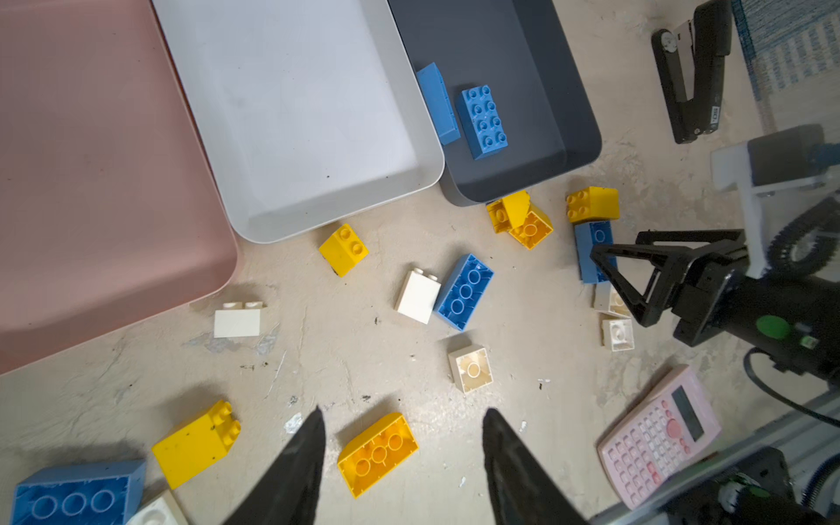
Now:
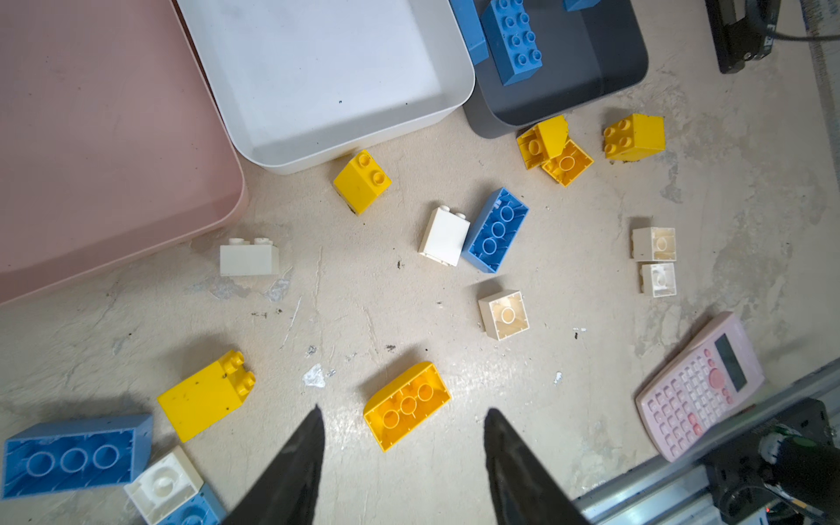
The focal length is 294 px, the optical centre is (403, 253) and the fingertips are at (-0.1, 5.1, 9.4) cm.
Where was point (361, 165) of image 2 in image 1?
[342, 237]
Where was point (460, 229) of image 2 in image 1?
[431, 291]
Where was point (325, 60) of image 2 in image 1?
[315, 140]
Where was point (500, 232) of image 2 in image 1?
[467, 293]
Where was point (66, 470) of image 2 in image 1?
[66, 513]
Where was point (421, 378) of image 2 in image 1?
[392, 428]
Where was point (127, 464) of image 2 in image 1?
[121, 508]
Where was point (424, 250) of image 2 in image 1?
[399, 309]
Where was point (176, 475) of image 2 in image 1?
[164, 518]
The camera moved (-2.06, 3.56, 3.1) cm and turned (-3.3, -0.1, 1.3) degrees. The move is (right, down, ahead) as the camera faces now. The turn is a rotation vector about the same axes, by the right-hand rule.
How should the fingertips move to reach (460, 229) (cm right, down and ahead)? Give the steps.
Match in image 1: (431, 291)
Lens distortion: small, but non-square pixels can throw off triangulation
Estimated depth ~ 25.0 cm
Right of the camera ~ 4.9 cm
Down from the camera ~ -1.9 cm
From the fingertips = (right, down, depth) - fingertips = (4.9, -1.9, 25.0) - (-0.1, 5.1, 9.4) = (5.0, -7.0, 15.6) cm
Would the fingertips close on that exact spot? no
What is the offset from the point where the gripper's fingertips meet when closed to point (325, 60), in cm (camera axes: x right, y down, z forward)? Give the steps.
Match in image 1: (315, 140)
Lens distortion: small
Corrected for the turn = (315, 140) rotated by (3.3, 0.1, -1.3) degrees = (311, 122)
Shift in y = 122 - 60 = 62 px
Pixels from centre = 122 - 253 = -131 px
Depth = (focal length * move down - pixels from centre * move ahead) / shift = (294 * 3.56 - (-131) * 3.1) / 62 = (1046.64 - (-406.1)) / 62 = 1452.74 / 62 = 23.4 cm
Right of the camera ~ -6.2 cm
Down from the camera ~ -14.4 cm
From the fingertips = (right, down, depth) - fingertips = (-6.2, -14.4, 23.4) - (-0.1, 5.1, 9.4) = (-6.1, -19.5, 14.0) cm
Would the fingertips close on that exact spot? no
